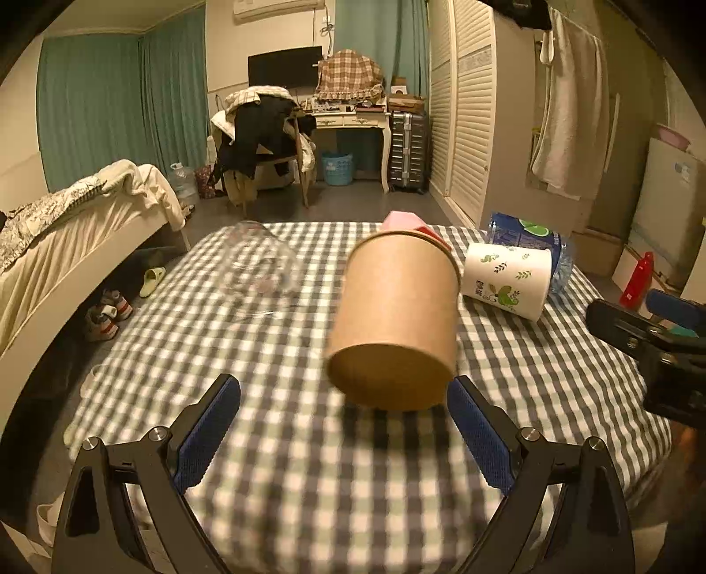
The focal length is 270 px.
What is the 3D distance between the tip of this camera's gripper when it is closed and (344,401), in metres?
0.05

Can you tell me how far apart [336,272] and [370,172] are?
2412 mm

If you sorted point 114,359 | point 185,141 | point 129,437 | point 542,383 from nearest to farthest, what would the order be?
1. point 129,437
2. point 542,383
3. point 114,359
4. point 185,141

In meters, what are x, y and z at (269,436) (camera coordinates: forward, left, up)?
(0.146, 0.044, -0.081)

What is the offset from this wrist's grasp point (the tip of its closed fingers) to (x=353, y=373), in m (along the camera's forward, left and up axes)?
(0.008, -0.006, -0.002)

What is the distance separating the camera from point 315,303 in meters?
0.25

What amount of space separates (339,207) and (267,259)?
1.69m

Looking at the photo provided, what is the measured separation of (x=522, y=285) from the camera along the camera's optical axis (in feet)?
0.63

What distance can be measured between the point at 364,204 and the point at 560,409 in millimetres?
1949

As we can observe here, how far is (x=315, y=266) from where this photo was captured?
296 millimetres

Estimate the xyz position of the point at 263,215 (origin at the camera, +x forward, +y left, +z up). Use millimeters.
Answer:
(1802, 560, 613)

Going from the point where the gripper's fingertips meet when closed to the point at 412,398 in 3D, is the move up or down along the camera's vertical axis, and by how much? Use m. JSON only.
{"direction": "down", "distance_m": 0.019}

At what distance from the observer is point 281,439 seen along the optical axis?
0.14m

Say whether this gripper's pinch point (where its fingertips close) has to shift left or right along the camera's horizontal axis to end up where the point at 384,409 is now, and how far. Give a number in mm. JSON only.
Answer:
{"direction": "right", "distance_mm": 26}

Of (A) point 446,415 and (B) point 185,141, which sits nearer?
(A) point 446,415

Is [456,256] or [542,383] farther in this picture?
[456,256]

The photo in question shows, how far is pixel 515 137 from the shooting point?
32.97 inches

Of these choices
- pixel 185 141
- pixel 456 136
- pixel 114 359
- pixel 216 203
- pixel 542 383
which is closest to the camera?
pixel 542 383

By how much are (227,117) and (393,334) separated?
176.1cm

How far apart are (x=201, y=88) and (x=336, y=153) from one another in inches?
69.94

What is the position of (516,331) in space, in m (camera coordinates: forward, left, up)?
(0.211, -0.160, -0.027)

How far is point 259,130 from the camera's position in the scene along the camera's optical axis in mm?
1221

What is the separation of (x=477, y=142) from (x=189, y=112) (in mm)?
2938

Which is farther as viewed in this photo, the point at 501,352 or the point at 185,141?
the point at 185,141

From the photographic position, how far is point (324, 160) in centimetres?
221.2

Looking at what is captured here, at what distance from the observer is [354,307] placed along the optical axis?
139 millimetres

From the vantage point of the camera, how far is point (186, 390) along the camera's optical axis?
0.17m
